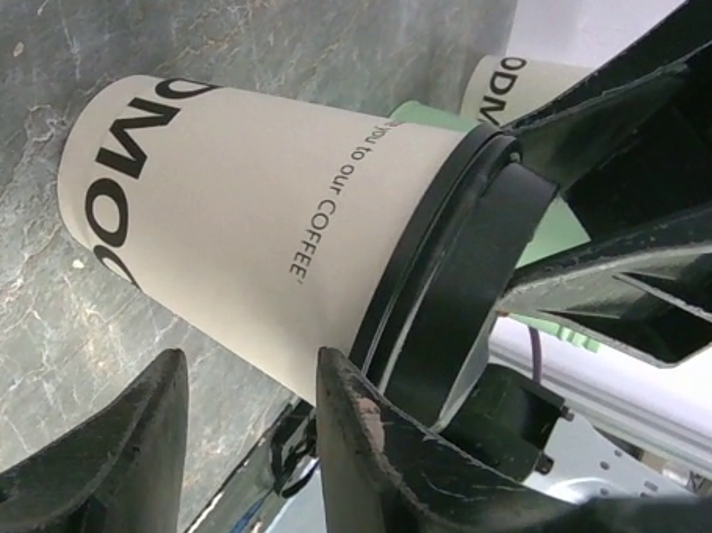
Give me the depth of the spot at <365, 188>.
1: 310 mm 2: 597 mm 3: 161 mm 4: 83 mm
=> 3
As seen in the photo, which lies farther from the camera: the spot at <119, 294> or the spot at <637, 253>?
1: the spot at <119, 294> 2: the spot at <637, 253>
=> 1
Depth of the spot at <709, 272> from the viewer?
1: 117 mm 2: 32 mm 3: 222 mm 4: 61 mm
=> 3
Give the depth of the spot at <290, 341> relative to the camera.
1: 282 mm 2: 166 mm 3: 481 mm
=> 2
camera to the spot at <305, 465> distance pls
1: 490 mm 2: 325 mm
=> 1
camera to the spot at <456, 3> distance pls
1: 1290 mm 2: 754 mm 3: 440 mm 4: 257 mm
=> 3
